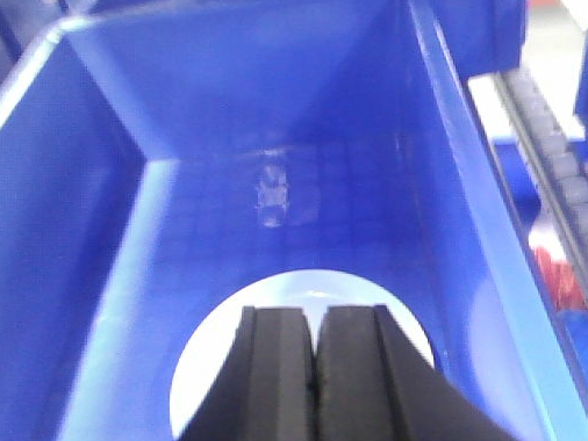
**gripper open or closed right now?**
The gripper looks closed, with its dark fingers together.

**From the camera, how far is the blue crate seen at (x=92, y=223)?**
0.560 metres

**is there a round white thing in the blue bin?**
Yes, there is.

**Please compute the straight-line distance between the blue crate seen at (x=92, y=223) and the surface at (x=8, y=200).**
0.111 metres

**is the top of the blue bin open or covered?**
The top of the blue bin is open.

